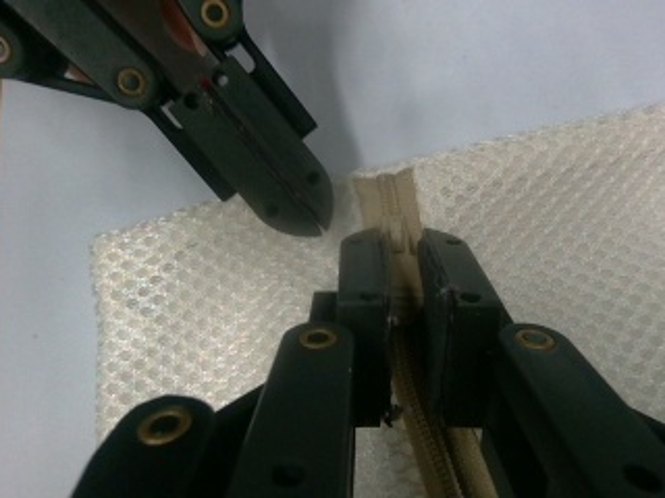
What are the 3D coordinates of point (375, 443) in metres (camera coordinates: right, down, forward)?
(0.009, 0.039, 0.090)

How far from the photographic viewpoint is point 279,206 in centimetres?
9.8

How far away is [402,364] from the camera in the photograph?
9.0 cm

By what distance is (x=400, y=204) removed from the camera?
10.9 centimetres

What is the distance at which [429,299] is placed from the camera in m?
0.084

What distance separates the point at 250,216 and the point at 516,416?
0.290 feet

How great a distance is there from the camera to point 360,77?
0.463 ft

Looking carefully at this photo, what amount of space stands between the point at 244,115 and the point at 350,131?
50 mm

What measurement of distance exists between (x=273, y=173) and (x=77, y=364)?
0.257ft

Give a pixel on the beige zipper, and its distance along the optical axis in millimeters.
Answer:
[385, 204], 109 millimeters

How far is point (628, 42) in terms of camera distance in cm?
13.3

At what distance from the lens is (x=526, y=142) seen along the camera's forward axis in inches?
4.90

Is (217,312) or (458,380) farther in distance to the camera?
(217,312)

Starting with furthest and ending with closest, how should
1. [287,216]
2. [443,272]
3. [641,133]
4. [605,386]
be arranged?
1. [641,133]
2. [287,216]
3. [443,272]
4. [605,386]

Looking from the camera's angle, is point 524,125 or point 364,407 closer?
point 364,407

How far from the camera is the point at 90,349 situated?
12.5 cm

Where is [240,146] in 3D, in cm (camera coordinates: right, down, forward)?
(-1.8, -2.1, 9.2)

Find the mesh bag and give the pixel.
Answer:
(643, 187)
